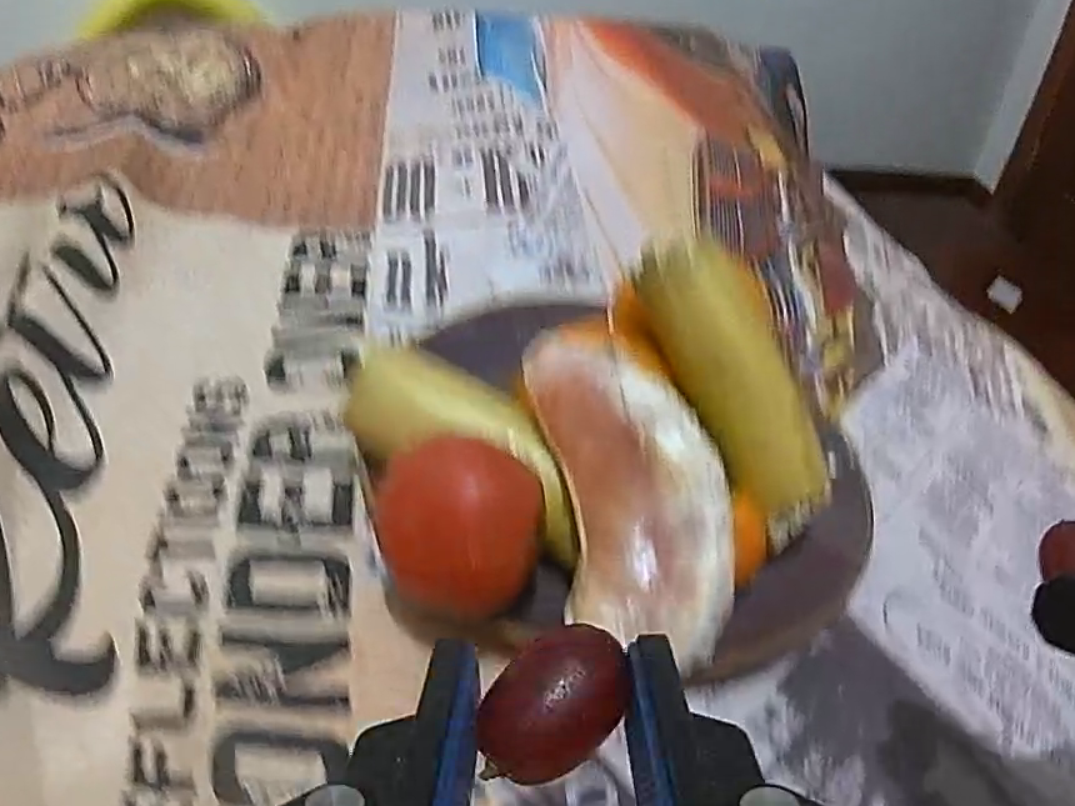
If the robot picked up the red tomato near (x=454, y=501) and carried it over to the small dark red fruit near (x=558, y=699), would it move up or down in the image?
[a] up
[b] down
b

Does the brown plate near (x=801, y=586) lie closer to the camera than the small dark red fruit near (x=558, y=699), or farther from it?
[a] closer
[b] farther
b

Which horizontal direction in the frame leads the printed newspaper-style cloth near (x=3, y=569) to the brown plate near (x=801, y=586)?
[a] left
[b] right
b

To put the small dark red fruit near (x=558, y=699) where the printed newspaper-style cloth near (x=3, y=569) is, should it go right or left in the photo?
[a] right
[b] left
b

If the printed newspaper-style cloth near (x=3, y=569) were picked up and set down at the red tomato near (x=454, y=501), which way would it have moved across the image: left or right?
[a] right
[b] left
a

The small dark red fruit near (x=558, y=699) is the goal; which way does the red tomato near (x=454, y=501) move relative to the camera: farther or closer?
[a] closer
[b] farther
a

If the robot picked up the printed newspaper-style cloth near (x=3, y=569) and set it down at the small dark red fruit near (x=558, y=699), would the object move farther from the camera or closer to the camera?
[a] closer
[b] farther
a

